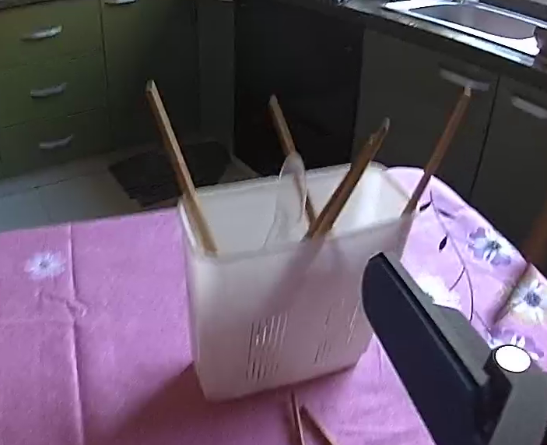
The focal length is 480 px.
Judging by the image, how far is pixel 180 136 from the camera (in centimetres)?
205.8

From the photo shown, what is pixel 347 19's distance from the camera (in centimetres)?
116.4

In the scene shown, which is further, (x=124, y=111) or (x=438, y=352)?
(x=124, y=111)

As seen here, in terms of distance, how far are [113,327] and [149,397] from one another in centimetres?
8.1

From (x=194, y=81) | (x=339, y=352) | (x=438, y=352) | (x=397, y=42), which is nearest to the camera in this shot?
(x=438, y=352)

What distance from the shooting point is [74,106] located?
1684 mm

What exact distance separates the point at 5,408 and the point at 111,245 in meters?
0.217

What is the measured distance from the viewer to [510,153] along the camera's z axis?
3.044ft

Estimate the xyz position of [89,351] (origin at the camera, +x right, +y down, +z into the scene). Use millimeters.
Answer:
(-148, 114, 376)

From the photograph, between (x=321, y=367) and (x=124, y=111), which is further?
(x=124, y=111)

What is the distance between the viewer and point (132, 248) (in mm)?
487

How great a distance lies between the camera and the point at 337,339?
0.346 metres

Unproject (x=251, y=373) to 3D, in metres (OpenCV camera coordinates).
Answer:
(-0.012, 0.110, 0.338)

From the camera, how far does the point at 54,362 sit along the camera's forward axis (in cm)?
35.9

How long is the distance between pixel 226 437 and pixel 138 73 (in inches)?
66.81

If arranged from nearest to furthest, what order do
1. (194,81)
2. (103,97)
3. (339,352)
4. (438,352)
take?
(438,352)
(339,352)
(103,97)
(194,81)

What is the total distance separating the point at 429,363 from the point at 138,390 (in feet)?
1.020

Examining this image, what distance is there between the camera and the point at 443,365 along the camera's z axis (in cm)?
8.6

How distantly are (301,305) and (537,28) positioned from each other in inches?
35.12

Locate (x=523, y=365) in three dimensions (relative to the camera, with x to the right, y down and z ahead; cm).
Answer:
(4.8, 2.8, 7.9)

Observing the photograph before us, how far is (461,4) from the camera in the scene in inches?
50.25

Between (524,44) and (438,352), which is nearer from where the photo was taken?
(438,352)

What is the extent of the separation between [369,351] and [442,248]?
17.1cm
